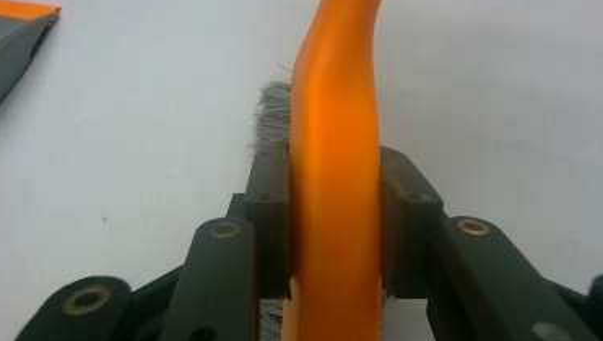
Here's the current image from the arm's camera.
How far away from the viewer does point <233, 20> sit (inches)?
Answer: approx. 7.3 inches
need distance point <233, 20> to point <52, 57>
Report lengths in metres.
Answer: approx. 0.120 metres
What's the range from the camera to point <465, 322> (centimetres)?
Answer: approx. 6.5 centimetres
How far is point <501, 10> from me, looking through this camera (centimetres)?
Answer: approx. 14.7 centimetres
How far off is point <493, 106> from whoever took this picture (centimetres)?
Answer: approx. 13.7 centimetres
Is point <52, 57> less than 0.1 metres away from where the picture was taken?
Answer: no
